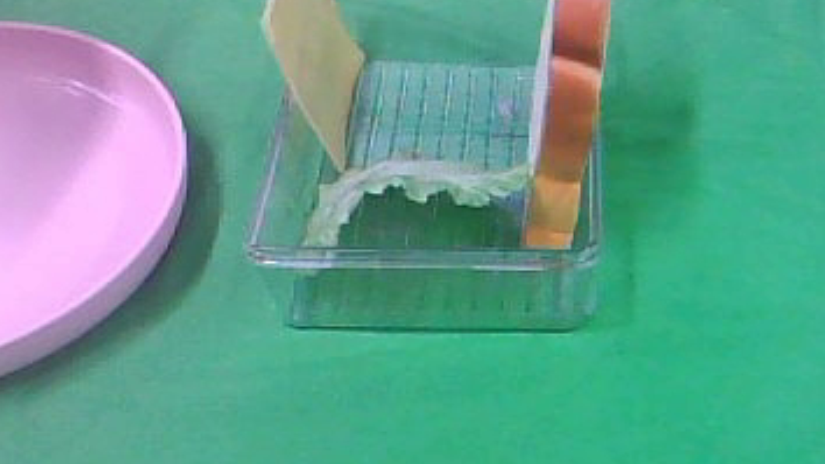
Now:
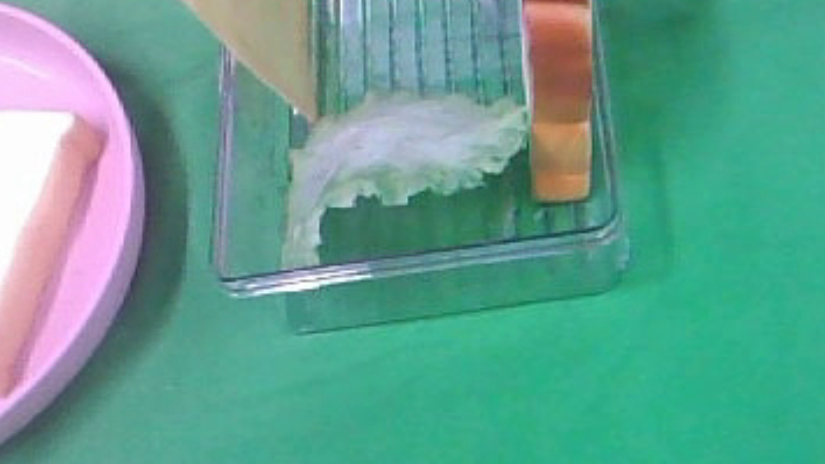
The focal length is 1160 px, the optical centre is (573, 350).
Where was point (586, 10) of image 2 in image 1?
[598, 79]
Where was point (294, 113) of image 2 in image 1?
[329, 159]
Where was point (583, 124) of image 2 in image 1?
[576, 185]
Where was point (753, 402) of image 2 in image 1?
[686, 430]
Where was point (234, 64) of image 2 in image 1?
[292, 101]
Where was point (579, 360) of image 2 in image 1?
[540, 379]
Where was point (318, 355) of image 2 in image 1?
[311, 346]
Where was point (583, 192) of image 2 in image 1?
[564, 250]
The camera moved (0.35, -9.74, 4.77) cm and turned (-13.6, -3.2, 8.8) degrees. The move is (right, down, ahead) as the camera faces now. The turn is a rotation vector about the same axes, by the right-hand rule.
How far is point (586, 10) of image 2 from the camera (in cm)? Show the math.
In image 1: (598, 79)
Lens distortion: small
With the camera's turn undone = (598, 79) rotated by (13.6, 3.2, -8.8) degrees = (600, -240)
Disparity in y = -240 − 10 = -250 px
Pixels from centre = -240 − 350 = -590 px
Depth = (focal length × move down − pixels from centre × move ahead) / disparity = (1160 × (-9.74) − (-590) × 4.77) / (-250) = (-11298.4 − (-2814.3)) / (-250) = -8484.1 / (-250) = 33.9 cm
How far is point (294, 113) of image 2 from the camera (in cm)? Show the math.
In image 1: (329, 159)
Lens distortion: small
With the camera's turn undone = (329, 159) rotated by (13.6, 3.2, -8.8) degrees = (332, -98)
Disparity in y = -98 − 113 = -211 px
Pixels from centre = -98 − 350 = -448 px
Depth = (focal length × move down − pixels from centre × move ahead) / disparity = (1160 × (-9.74) − (-448) × 4.77) / (-211) = (-11298.4 − (-2136.96)) / (-211) = -9161.44 / (-211) = 43.4 cm
